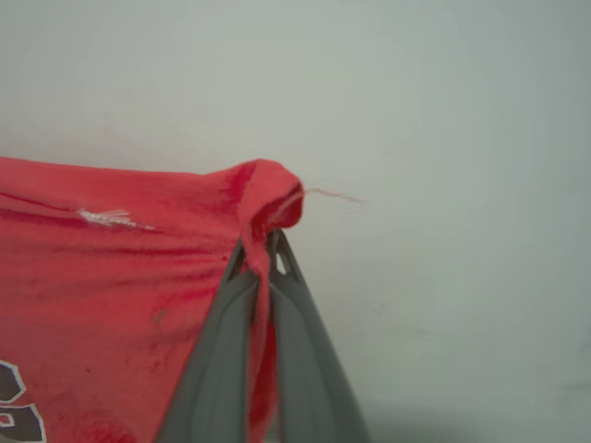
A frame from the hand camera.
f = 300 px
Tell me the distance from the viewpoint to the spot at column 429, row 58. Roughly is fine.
20 cm
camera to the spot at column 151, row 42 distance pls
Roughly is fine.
19 cm
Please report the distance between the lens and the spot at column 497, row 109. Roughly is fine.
21 cm
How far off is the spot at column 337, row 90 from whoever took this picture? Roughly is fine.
20 cm
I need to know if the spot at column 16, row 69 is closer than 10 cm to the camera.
Nope
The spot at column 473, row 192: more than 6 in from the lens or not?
Yep
